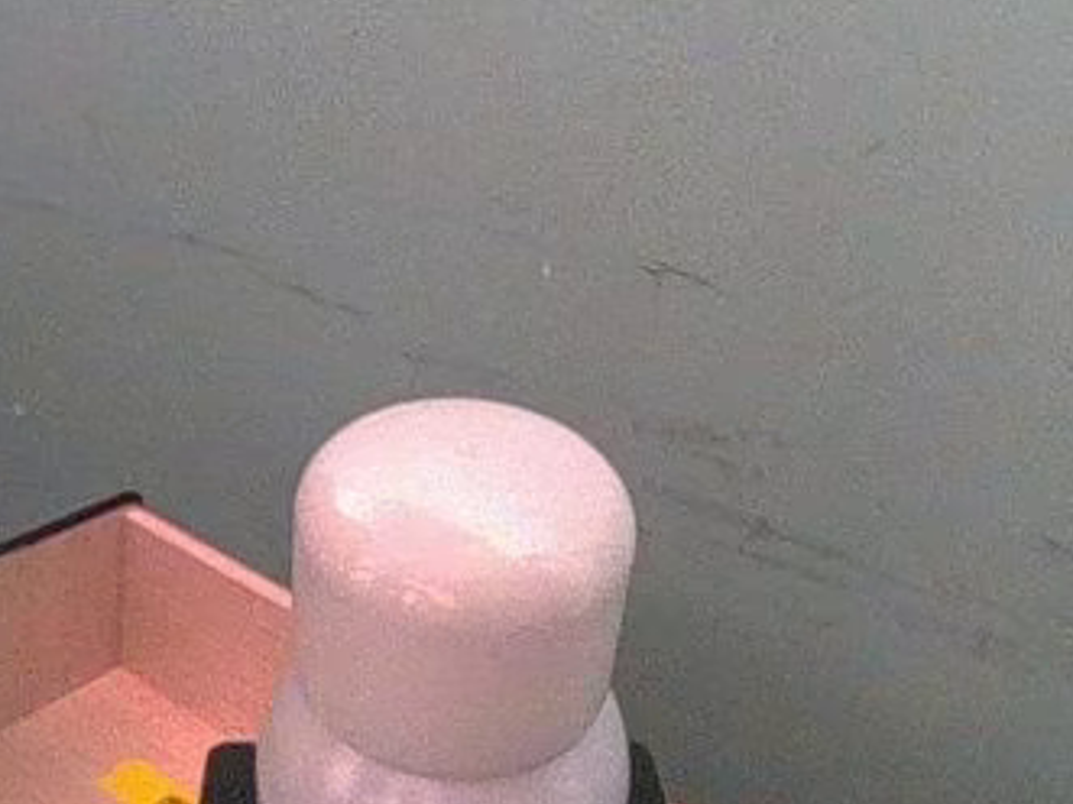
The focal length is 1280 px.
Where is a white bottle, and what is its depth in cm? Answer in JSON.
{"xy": [445, 744], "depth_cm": 12.2}
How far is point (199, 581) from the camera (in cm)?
34.4
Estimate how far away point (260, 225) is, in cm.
41.6
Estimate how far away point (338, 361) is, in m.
0.41
